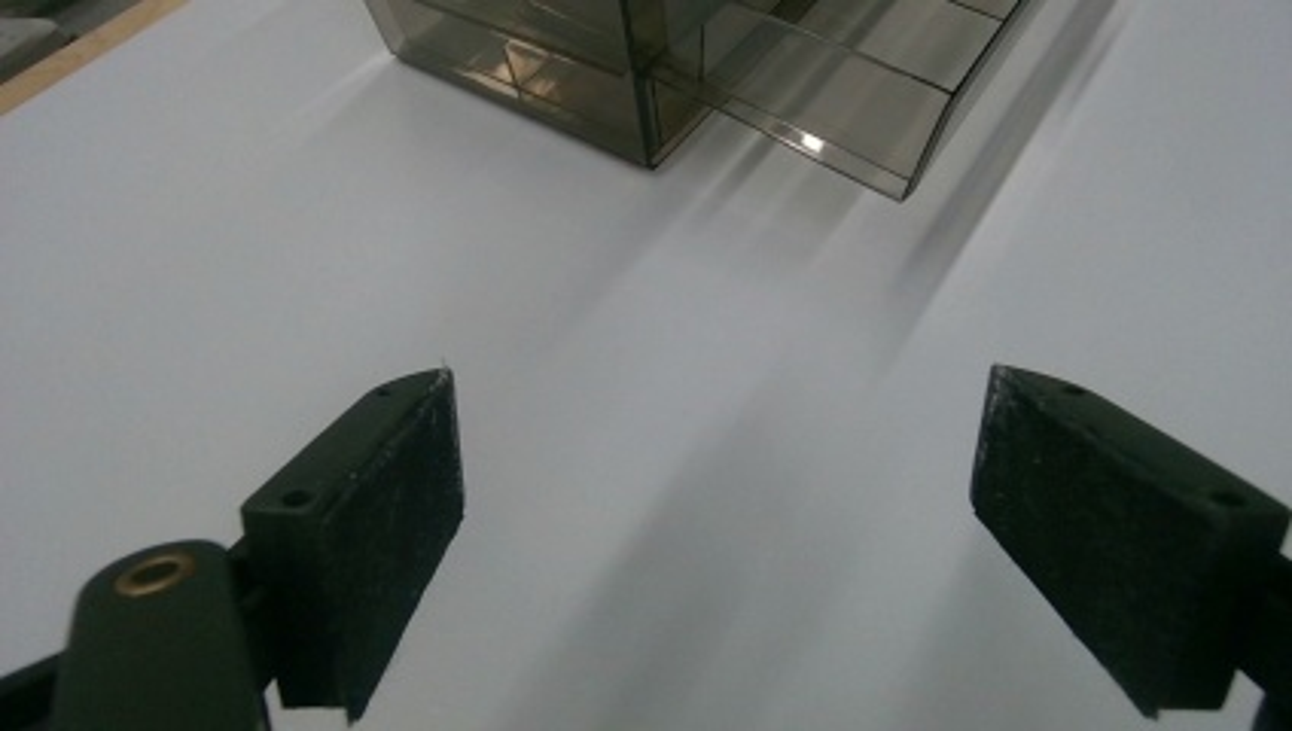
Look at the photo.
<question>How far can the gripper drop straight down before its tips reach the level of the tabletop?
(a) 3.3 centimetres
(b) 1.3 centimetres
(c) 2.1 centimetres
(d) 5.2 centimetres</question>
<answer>(d)</answer>
